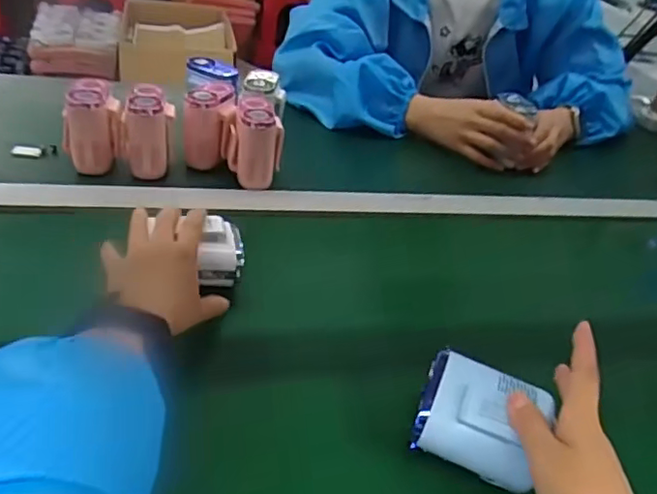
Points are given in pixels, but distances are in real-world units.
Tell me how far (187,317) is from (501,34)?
0.84 meters

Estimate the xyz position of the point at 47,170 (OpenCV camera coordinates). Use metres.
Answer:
(-0.317, -0.086, 0.656)

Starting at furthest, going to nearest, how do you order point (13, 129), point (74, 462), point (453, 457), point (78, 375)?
point (13, 129) → point (453, 457) → point (78, 375) → point (74, 462)

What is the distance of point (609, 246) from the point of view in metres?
1.02

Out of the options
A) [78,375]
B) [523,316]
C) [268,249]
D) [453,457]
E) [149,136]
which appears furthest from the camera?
[268,249]

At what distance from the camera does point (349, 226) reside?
44.62 inches

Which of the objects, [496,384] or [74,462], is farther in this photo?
[496,384]

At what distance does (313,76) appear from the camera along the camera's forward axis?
2.804ft

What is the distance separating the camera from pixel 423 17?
957 mm

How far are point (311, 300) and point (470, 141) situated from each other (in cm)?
53.2

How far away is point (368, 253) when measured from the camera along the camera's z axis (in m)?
1.12

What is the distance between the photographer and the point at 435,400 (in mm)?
363

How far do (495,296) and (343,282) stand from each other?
308mm

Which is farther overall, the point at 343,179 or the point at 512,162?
the point at 343,179

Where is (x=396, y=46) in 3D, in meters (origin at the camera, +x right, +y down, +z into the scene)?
(0.114, -0.334, 0.962)

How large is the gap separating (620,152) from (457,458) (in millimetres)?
725

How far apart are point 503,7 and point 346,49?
31.0 cm

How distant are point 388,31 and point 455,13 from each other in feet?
0.42

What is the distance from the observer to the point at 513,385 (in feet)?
1.22

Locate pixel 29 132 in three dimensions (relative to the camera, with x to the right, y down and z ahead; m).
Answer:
(-0.366, -0.140, 0.711)

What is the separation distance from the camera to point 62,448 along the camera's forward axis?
25.1cm

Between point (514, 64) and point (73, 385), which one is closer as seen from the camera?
point (73, 385)

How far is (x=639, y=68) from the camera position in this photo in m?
1.56
